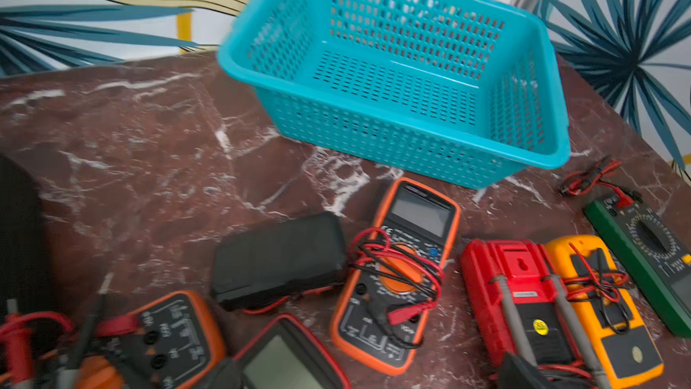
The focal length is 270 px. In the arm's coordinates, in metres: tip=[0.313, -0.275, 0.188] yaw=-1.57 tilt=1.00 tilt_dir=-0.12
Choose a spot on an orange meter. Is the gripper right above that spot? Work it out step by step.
Orange meter: at (396, 274)
Going straight down, the gripper lands at: (336, 373)
Error right in the picture ≈ 0.048 m
Error up in the picture ≈ 0.073 m
Picture right, in the arm's axes = (cos(yaw), sin(yaw)) = (cos(-1.57), sin(-1.57)) = (0.001, -1.000)
Picture up, in the arm's axes = (-sin(yaw), cos(yaw)) = (1.000, 0.001)
Move = error right * picture right + error up * picture up = 0.048 * (0.001, -1.000) + 0.073 * (1.000, 0.001) = (0.073, -0.048) m
Target = tip + move = (0.313, -0.275) + (0.073, -0.048) = (0.386, -0.323) m
Length of the move = sqrt(0.073^2 + (-0.048)^2) = 0.087 m
Lined up (within 0.02 m)? 0.087 >= 0.02, so no
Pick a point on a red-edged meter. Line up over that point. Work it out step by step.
Red-edged meter: at (289, 383)
Going straight down, the gripper lands at: (336, 373)
Error right in the picture ≈ -0.036 m
Error up in the picture ≈ -0.007 m
Picture right, in the arm's axes = (cos(yaw), sin(yaw)) = (cos(-1.57), sin(-1.57)) = (0.001, -1.000)
Picture up, in the arm's axes = (-sin(yaw), cos(yaw)) = (1.000, 0.001)
Move = error right * picture right + error up * picture up = -0.036 * (0.001, -1.000) + (-0.007) * (1.000, 0.001) = (-0.007, 0.036) m
Target = tip + move = (0.313, -0.275) + (-0.007, 0.036) = (0.306, -0.239) m
Length of the move = sqrt((-0.007)^2 + 0.036^2) = 0.037 m
Lined up before moving (within 0.02 m)? 0.037 >= 0.02, so no
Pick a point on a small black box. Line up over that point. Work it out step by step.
Small black box: at (277, 257)
Going straight down, the gripper lands at: (336, 373)
Error right in the picture ≈ -0.059 m
Error up in the picture ≈ 0.083 m
Picture right, in the arm's axes = (cos(yaw), sin(yaw)) = (cos(-1.57), sin(-1.57)) = (0.001, -1.000)
Picture up, in the arm's axes = (-sin(yaw), cos(yaw)) = (1.000, 0.001)
Move = error right * picture right + error up * picture up = -0.059 * (0.001, -1.000) + 0.083 * (1.000, 0.001) = (0.083, 0.059) m
Target = tip + move = (0.313, -0.275) + (0.083, 0.059) = (0.396, -0.216) m
Length of the move = sqrt(0.083^2 + 0.059^2) = 0.102 m
Lined up before moving (within 0.02 m)? 0.102 >= 0.02, so no
